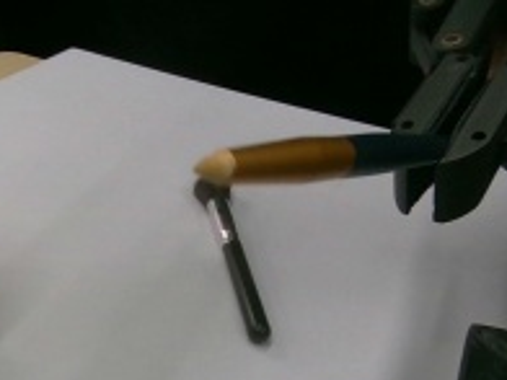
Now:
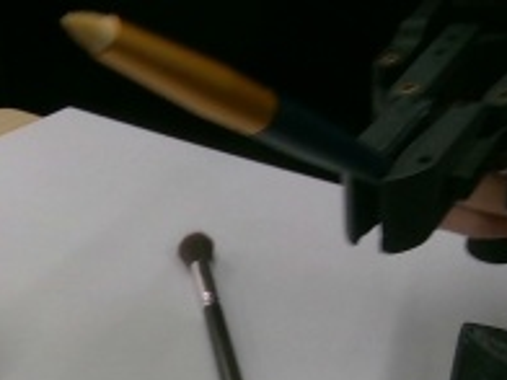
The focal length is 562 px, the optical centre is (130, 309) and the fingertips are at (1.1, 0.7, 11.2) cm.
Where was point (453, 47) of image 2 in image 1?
out of view
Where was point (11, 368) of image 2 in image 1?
[26, 310]
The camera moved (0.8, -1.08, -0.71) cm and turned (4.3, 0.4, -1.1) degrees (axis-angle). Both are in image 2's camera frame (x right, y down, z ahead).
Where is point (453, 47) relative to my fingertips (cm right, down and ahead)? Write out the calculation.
In image 1: out of view, so can't triangulate
Estimated depth ≈ 17.2 cm
Right of the camera = (x - centre x) × depth / focal length = (453 - 130) × 17.2 / 562 = 9.9 cm
Down from the camera = (y - centre y) × depth / focal length = (47 - 309) × 17.2 / 562 = -8.0 cm
From the fingertips = (right, down, depth) - fingertips = (9.9, -8.0, 17.2) - (1.1, 0.7, 11.2) = (8.8, -8.7, 6.0) cm
Is that point where the fingertips would close? no
